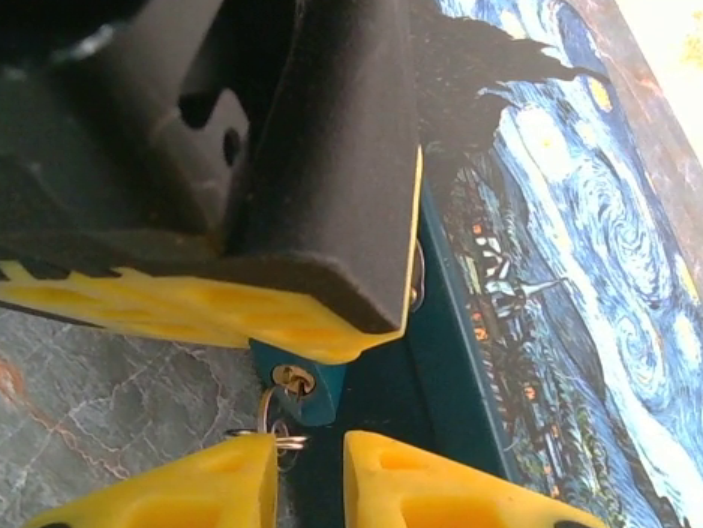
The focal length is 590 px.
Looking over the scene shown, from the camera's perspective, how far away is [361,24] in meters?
0.06

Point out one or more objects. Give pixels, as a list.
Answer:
- small key ring (276, 429)

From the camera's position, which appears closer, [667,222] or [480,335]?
[480,335]

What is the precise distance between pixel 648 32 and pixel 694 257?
209 millimetres

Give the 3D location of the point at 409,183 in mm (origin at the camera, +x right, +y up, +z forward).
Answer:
(8, 11, 79)

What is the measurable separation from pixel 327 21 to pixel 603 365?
4.81 inches

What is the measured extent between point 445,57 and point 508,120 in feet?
0.08

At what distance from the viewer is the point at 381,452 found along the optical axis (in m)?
0.08

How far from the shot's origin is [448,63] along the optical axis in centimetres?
15.3

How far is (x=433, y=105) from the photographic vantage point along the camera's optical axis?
142 millimetres

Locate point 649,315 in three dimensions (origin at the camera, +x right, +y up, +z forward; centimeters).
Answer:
(8.7, -1.5, 17.7)

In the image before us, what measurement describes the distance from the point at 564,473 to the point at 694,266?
33.6cm

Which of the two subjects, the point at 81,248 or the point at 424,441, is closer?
the point at 81,248

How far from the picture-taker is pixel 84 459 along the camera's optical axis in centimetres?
14.0

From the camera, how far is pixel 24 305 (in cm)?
6.7

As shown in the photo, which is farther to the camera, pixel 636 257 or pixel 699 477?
pixel 636 257

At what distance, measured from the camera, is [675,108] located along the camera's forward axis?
0.49 m

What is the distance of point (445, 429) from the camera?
12.5cm
